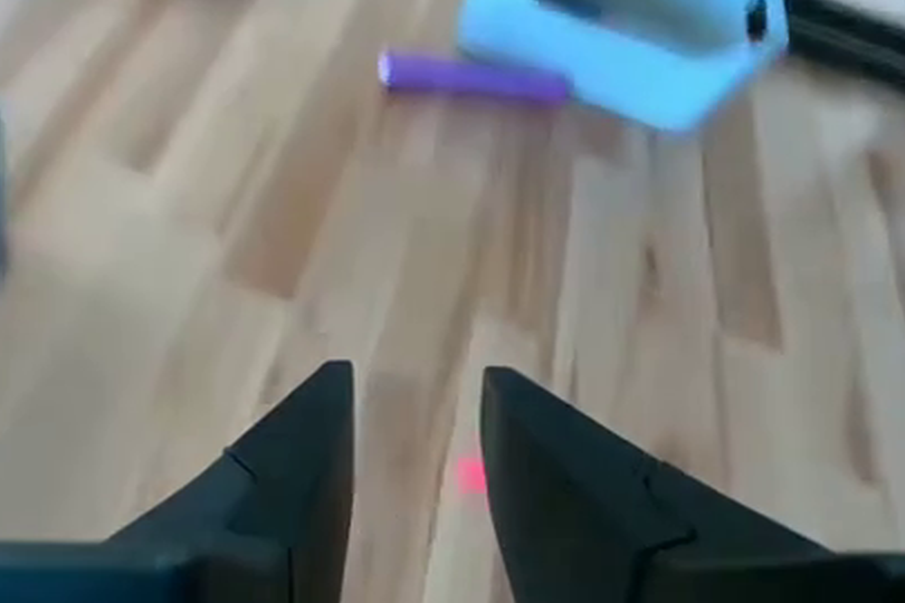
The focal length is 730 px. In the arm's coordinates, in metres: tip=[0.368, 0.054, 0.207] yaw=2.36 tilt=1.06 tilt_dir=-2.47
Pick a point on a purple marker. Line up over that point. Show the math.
Purple marker: pixel (412, 72)
Going straight down, the gripper lands: below the image
Offset right in the image ≈ 0.051 m
Offset up in the image ≈ 0.321 m
Image right, in the arm's axes = (cos(yaw), sin(yaw)) = (cos(2.36), sin(2.36)) = (-0.710, 0.704)
Image up, in the arm's axes = (-sin(yaw), cos(yaw)) = (-0.704, -0.710)
Move = offset right × image right + offset up × image up = 0.051 × (-0.710, 0.704) + 0.321 × (-0.704, -0.710) = (-0.262, -0.192) m
Target = tip + move = (0.368, 0.054) + (-0.262, -0.192) = (0.106, -0.138) m
Distance to move = √((-0.262)² + (-0.192)²) = 0.325 m
Lined up before moving (within 0.02 m)? 0.325 ≥ 0.02, so no
